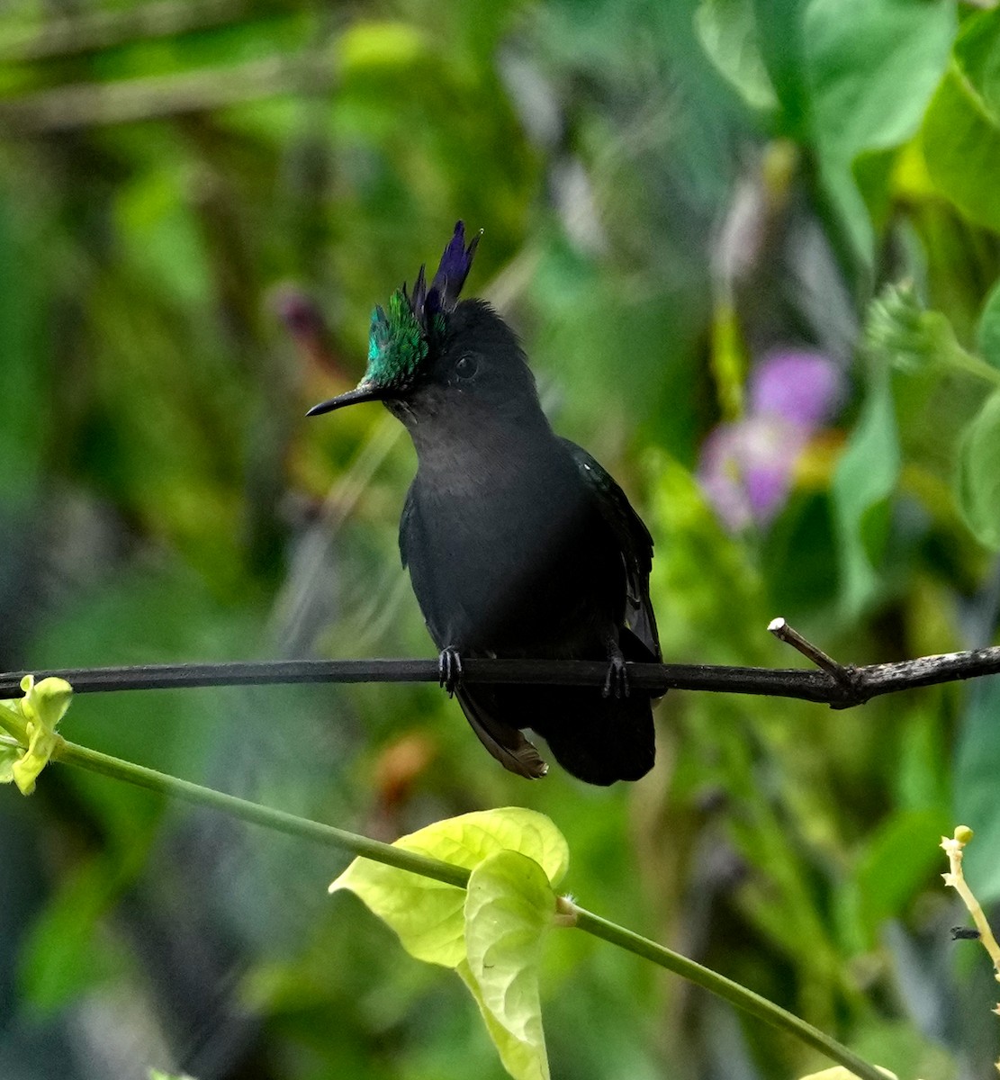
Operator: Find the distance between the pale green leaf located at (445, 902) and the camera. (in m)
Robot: 0.30m
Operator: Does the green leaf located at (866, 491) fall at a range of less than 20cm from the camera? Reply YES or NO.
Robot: NO
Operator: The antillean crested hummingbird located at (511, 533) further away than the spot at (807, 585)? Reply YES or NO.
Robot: NO
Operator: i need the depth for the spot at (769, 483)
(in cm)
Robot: 47cm
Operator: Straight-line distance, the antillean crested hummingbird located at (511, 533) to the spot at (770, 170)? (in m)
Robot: 0.16m
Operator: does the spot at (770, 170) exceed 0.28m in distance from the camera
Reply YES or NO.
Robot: YES
